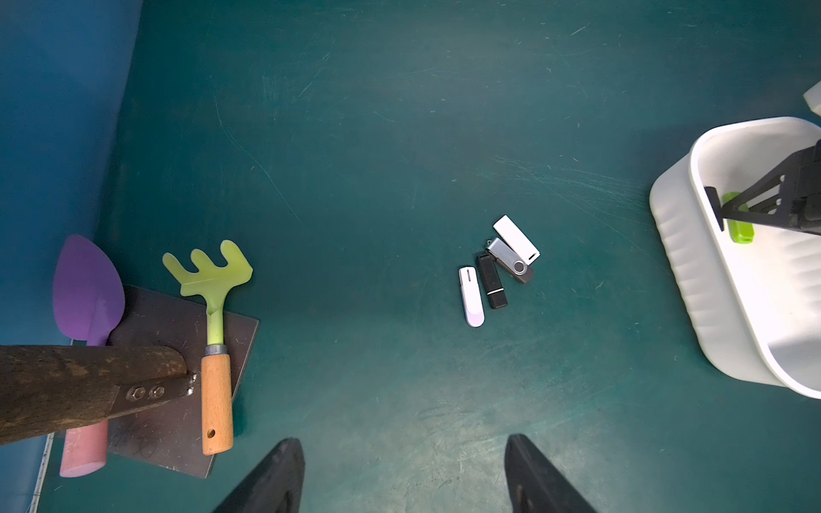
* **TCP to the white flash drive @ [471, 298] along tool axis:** 19 centimetres
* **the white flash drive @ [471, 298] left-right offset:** right by 7 centimetres
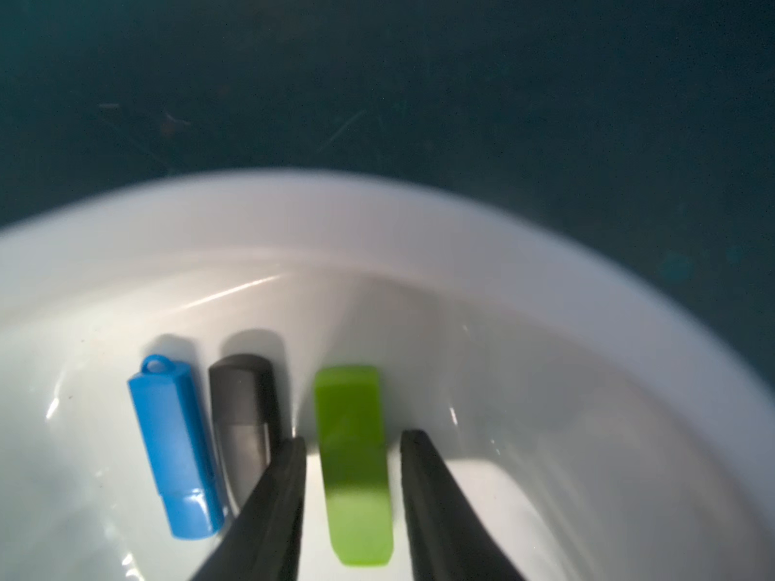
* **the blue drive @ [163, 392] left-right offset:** left by 5 centimetres
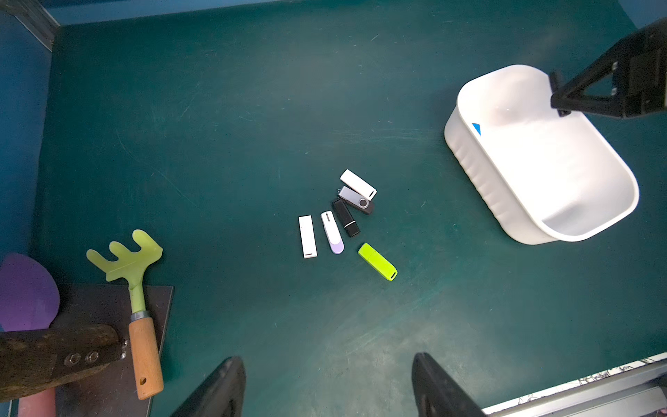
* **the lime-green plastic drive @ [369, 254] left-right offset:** right by 5 centimetres
